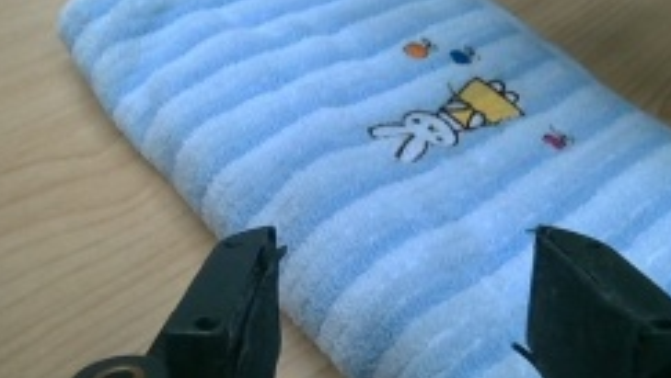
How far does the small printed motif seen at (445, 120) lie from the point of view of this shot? 7.8 inches
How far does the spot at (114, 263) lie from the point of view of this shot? 6.9 inches
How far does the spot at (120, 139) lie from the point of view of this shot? 8.3 inches
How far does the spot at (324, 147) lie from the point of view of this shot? 7.1 inches
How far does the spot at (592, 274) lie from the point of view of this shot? 3.3 inches
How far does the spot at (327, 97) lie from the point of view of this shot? 7.8 inches
